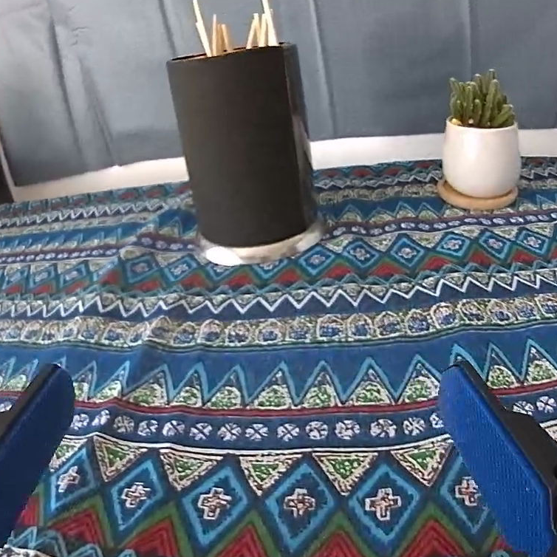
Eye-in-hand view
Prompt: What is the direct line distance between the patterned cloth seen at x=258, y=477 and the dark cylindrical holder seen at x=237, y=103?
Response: ~24.6 centimetres.

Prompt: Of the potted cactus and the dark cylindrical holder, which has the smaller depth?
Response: The dark cylindrical holder.

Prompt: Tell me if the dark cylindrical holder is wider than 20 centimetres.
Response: Nope.

